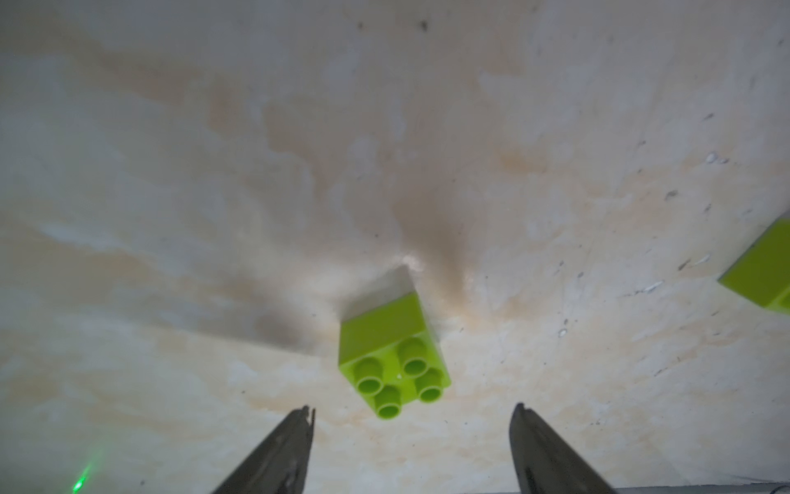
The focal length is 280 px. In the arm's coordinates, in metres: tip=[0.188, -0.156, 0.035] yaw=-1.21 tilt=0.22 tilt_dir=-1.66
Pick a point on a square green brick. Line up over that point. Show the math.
Square green brick: pixel (393, 363)
Where the gripper would land: (401, 404)
Gap right in the picture ≈ -0.002 m
Gap up in the picture ≈ 0.017 m
Picture right, in the arm's axes = (cos(yaw), sin(yaw)) = (cos(-1.21), sin(-1.21)) = (0.353, -0.936)
Picture up, in the arm's axes = (-sin(yaw), cos(yaw)) = (0.936, 0.353)
Move = gap right × picture right + gap up × picture up = -0.002 × (0.353, -0.936) + 0.017 × (0.936, 0.353) = (0.015, 0.008) m
New position = tip + move = (0.188, -0.156) + (0.015, 0.008) = (0.203, -0.148) m
Length of the move = √(0.015² + 0.008²) = 0.017 m
Lined up before moving (within 0.02 m)? 0.017 < 0.02, so yes
